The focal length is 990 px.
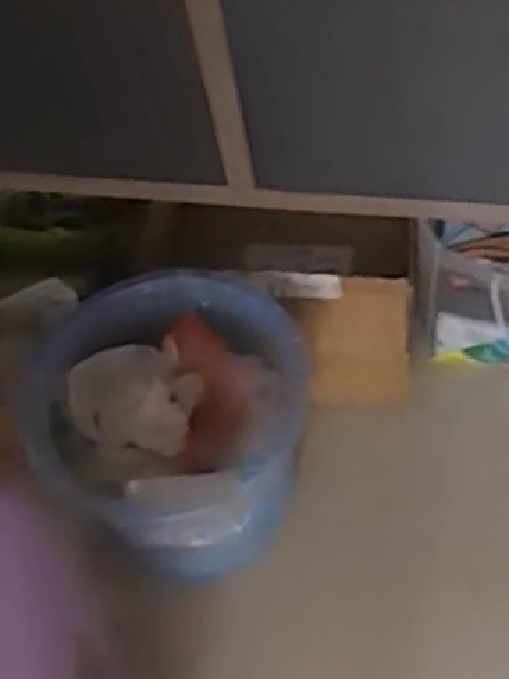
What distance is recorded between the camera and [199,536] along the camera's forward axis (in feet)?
3.054

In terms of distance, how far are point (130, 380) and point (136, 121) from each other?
1.372ft

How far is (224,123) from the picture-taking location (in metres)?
0.616

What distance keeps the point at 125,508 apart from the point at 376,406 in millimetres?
366

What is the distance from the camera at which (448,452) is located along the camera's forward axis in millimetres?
1102

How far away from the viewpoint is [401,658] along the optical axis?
3.328 ft

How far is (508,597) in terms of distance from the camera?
3.384 ft

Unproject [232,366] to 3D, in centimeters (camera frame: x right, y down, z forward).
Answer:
(-2.0, 2.7, 102.2)

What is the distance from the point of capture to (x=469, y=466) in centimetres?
109.2

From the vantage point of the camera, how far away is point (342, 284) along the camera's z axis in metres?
1.067

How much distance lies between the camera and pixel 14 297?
126.6cm

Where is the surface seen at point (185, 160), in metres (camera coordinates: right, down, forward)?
(-0.048, -0.129, 0.709)

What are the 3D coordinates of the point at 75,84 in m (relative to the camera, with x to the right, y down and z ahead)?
(-0.110, -0.160, 0.620)

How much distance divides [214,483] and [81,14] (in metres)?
0.469

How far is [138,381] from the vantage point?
1.034 meters
